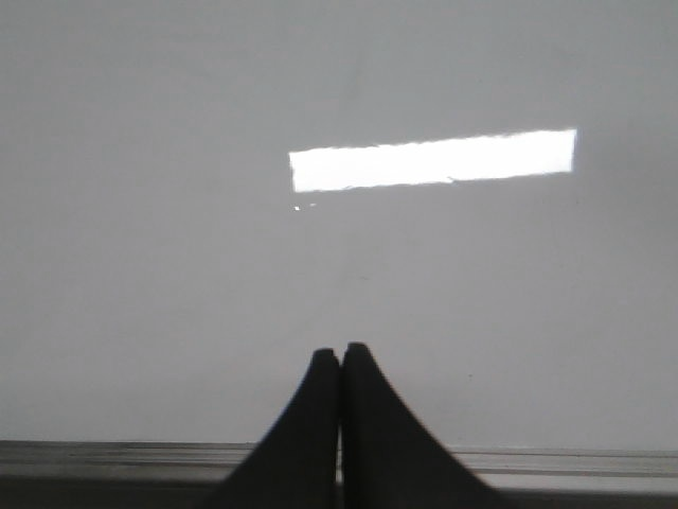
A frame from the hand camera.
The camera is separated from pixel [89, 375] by 0.288 meters.
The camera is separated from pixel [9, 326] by 0.303 meters.
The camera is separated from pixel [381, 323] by 0.279 meters.
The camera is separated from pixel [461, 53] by 0.329 meters.
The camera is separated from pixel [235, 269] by 0.298 meters.
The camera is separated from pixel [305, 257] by 0.295 meters.
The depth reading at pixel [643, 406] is 0.251 meters.
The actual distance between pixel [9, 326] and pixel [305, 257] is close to 0.177 meters.
